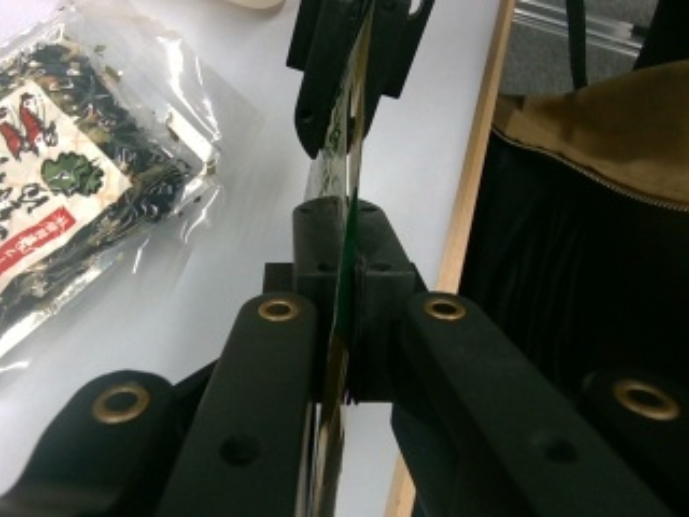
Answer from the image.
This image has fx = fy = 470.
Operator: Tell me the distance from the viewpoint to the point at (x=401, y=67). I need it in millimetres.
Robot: 119 mm
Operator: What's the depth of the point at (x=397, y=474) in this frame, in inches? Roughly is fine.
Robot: 9 in
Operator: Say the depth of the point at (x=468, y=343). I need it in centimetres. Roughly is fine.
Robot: 7 cm
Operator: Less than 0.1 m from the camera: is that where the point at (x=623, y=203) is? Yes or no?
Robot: no
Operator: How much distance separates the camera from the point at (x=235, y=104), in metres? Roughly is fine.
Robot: 0.29 m
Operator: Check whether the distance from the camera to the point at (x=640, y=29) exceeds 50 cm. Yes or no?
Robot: yes
